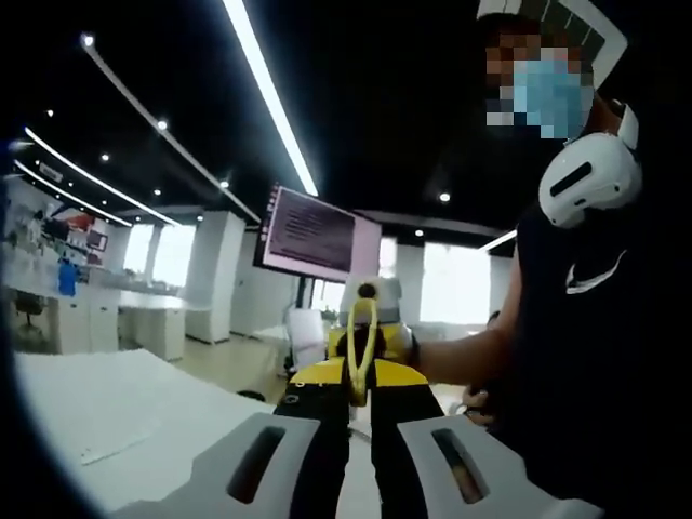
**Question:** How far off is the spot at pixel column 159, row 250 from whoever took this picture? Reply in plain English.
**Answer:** It's 3.87 m away.

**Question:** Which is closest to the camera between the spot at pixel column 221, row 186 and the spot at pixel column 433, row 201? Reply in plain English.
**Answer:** I'd say the spot at pixel column 221, row 186.

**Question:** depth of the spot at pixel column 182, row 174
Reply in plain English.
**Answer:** Looks like 2.84 m.

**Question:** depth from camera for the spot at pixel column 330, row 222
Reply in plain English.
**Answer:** 0.97 m from the camera.

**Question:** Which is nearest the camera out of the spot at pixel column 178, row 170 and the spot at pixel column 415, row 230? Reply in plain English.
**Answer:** Closer: the spot at pixel column 178, row 170

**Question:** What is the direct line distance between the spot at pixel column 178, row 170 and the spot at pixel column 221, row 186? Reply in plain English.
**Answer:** Just about 0.96 m.

